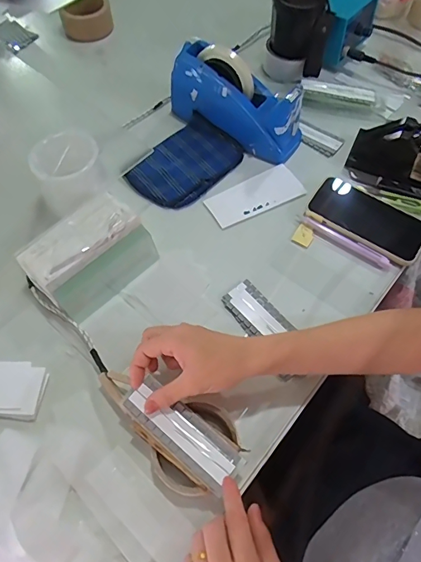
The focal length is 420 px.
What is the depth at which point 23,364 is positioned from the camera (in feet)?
1.584

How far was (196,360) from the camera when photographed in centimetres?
41.8

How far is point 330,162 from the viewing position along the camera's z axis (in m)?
0.662

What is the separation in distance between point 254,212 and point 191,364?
0.279 m

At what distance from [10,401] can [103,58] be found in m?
0.623

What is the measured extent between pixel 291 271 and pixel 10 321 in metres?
0.363

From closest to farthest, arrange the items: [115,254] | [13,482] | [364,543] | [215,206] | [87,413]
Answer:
[364,543] → [13,482] → [87,413] → [115,254] → [215,206]

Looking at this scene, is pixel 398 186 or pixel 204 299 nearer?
pixel 204 299

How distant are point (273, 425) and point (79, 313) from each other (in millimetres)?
264

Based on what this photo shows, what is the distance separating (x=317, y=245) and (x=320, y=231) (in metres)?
0.021

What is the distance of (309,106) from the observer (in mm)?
702

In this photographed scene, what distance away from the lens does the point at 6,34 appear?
0.808 meters

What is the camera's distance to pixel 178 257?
0.571 m

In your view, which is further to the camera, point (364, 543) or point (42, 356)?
point (42, 356)

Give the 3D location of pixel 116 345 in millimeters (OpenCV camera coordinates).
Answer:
(-111, 76, 498)

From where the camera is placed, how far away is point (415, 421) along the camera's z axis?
0.918 metres

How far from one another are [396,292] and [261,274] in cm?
53.5

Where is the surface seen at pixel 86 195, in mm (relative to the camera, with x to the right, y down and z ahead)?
(-162, -112, 551)

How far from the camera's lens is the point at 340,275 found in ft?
1.838

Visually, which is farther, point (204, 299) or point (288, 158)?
point (288, 158)

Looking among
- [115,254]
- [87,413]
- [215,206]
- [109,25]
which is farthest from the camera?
[109,25]

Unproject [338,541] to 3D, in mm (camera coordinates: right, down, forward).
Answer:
(117, 237, 386)

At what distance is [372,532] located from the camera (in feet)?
1.195
